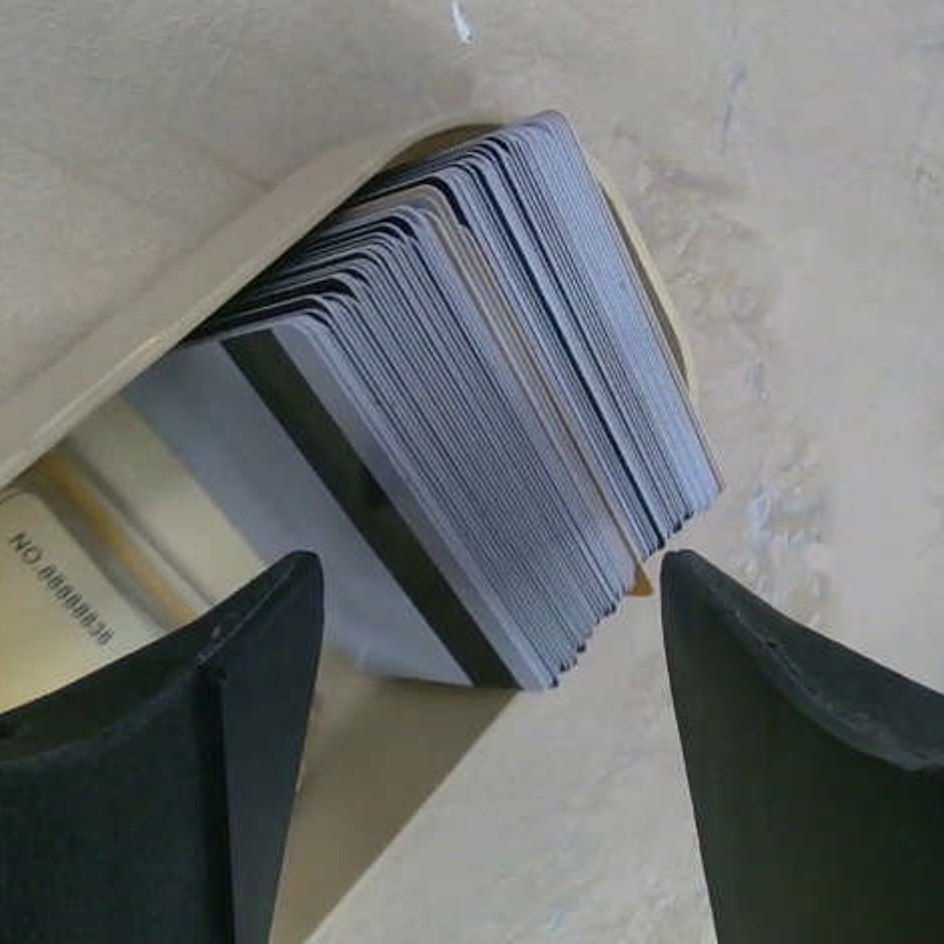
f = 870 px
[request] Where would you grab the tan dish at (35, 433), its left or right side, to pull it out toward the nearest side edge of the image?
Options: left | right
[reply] left
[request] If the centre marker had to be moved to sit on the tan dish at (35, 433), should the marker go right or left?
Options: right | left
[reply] left
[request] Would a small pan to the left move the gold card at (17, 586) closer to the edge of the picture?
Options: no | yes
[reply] no
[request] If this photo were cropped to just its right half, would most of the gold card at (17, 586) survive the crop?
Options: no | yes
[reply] no
